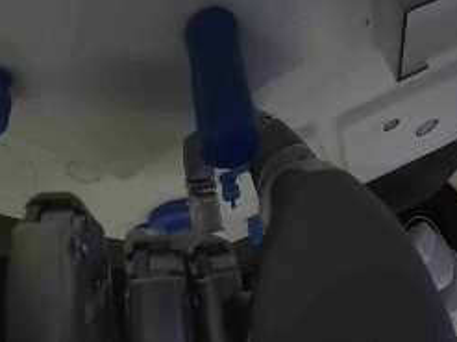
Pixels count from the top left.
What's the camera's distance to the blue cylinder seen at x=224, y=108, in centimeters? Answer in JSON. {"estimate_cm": 5.8}
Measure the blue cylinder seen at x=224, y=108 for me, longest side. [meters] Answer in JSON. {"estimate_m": 0.041}
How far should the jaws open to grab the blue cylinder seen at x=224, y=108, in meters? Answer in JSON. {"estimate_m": 0.014}
